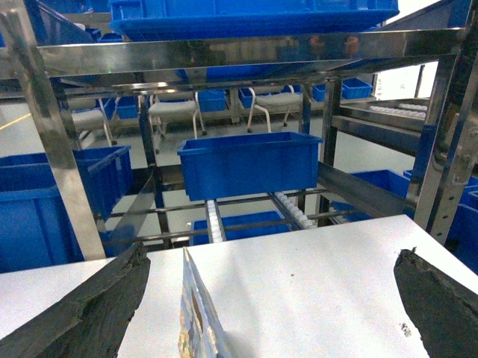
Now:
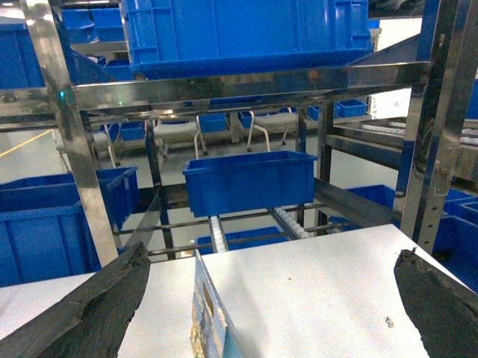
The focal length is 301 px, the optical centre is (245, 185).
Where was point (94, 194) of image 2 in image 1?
[71, 176]
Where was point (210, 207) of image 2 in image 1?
[206, 191]
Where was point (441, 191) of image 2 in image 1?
[461, 179]
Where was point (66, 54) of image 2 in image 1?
[29, 7]
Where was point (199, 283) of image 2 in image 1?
[187, 287]
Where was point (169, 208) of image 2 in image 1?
[165, 190]
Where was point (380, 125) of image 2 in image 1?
[389, 107]
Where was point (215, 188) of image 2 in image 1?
[212, 170]
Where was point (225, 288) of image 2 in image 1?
[220, 284]
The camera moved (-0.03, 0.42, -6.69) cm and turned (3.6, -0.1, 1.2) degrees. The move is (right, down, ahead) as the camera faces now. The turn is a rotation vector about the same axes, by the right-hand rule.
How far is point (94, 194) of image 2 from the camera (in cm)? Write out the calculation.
Match in image 1: (71, 176)
Lens distortion: small
With the camera's turn undone = (71, 176) rotated by (-3.6, 0.1, -1.2) degrees = (72, 199)
Shift in x = 72 - 94 = -22 px
Pixels from centre = 72 - 245 = -173 px
Depth = (focal length * move right - pixels from centre * move ahead) / shift = (301 * (-0.03) - (-173) * (-6.69)) / (-22) = (-9.03 - 1157.37) / (-22) = -1166.4 / (-22) = 53.0 cm
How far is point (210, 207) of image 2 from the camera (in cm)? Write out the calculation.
Match in image 1: (206, 191)
Lens distortion: small
With the camera's turn undone = (206, 191) rotated by (-3.6, 0.1, -1.2) degrees = (207, 211)
Shift in y = 211 - 207 = 4 px, too small to triangulate
Depth by eye ≈ 104.9 cm
